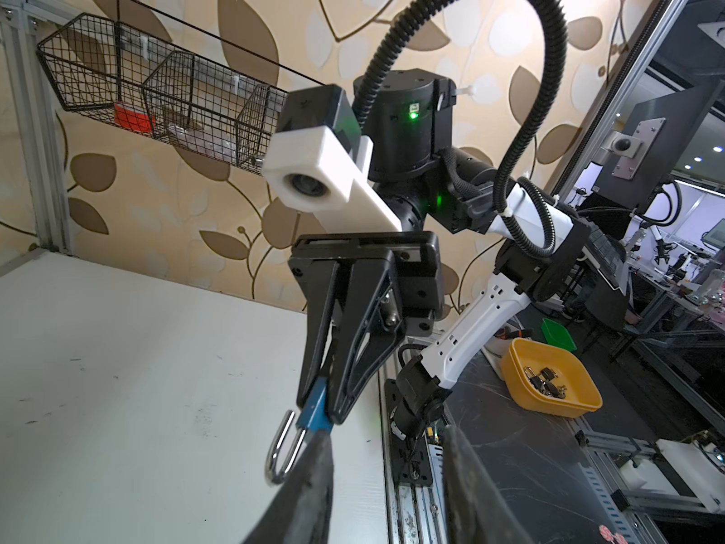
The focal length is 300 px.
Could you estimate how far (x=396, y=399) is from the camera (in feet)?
2.020

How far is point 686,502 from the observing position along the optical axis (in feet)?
1.975

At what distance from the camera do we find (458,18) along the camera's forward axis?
1.752ft

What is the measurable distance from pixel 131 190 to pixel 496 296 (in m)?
0.763

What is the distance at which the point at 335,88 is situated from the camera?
13.5cm

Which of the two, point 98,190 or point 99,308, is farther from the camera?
point 98,190

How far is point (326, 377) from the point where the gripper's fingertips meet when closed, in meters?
0.070

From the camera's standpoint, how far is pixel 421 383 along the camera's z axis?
1.638 ft

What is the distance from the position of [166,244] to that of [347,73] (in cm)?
54.2

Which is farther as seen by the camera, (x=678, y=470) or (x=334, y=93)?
(x=678, y=470)

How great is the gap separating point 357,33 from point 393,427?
2.194ft

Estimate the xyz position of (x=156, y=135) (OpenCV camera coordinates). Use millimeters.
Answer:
(-320, -200, 509)

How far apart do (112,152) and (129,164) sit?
3.3 cm

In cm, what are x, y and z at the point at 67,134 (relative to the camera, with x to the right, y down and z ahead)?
(-56.5, -24.9, 64.3)

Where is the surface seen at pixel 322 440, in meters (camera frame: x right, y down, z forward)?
(-0.011, 0.045, 0.088)

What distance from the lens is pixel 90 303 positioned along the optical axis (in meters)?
0.605

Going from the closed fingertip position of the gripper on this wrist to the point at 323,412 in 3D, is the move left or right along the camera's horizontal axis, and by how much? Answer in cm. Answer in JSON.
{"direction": "left", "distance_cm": 2.7}

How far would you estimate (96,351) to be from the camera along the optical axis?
534mm

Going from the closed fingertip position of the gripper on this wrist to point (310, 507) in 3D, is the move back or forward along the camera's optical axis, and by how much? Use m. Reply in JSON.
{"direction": "back", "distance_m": 0.024}

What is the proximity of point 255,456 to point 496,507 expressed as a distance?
0.497 metres

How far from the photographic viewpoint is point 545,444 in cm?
64.2

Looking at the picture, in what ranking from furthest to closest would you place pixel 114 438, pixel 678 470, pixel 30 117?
1. pixel 678 470
2. pixel 30 117
3. pixel 114 438

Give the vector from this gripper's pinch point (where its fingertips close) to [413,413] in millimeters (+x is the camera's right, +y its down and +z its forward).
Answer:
(81, 177, 424)

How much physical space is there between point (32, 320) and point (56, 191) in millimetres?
274

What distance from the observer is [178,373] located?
1.778ft

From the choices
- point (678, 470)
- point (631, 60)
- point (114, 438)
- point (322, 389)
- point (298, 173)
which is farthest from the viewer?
point (678, 470)

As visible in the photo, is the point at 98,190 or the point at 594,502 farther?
the point at 98,190
